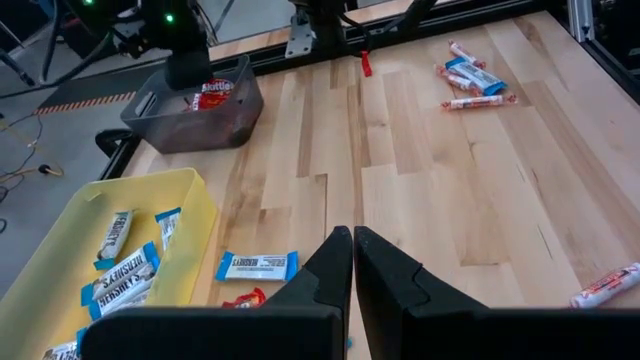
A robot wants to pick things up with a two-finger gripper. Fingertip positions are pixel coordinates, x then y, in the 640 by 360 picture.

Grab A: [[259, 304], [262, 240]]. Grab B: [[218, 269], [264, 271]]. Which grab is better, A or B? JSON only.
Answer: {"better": "A", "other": "finger_hits_object"}

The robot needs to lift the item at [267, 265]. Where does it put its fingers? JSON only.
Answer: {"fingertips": [[252, 292], [262, 250]]}

